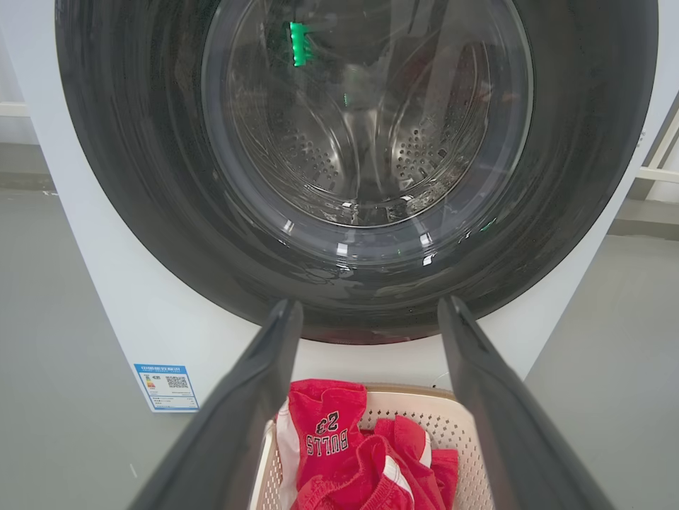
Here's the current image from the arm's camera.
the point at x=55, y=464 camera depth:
18 in.
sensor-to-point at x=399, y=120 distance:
14 in.
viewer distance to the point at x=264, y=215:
16 in.
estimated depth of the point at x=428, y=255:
16 in.
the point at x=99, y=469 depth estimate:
18 in.
